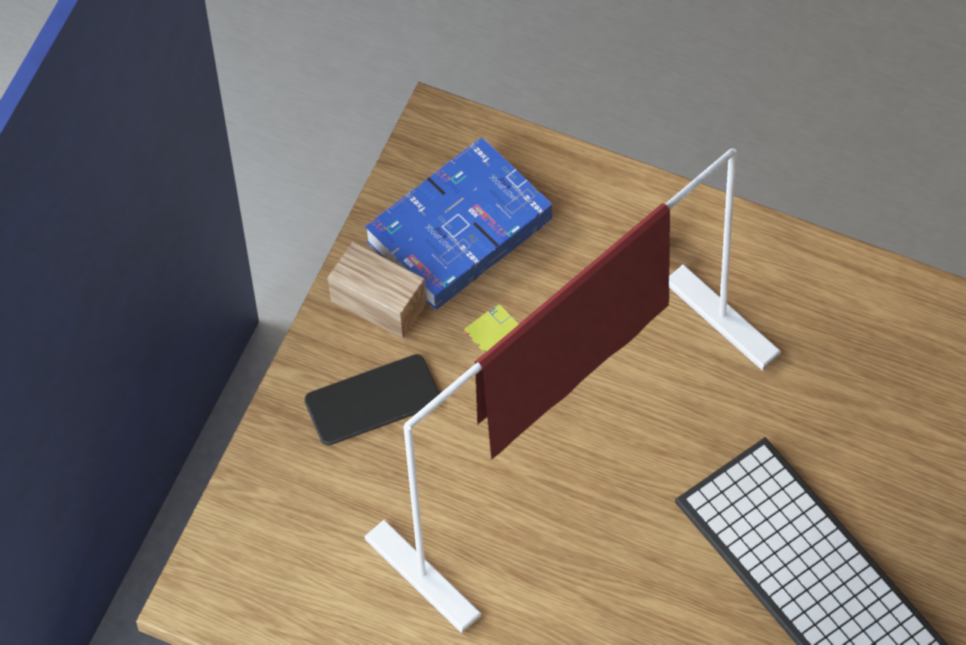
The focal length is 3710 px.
Between the keyboard seen at column 799, row 556 and point column 644, row 70, what's closest to the camera?
Answer:
Going with the keyboard seen at column 799, row 556.
How far away does the book seen at column 460, row 221 sit from the point where this was shot?
Answer:
Its depth is about 4.35 meters.
Give me the depth of the phone seen at column 371, row 399.
Answer:
4.27 meters.
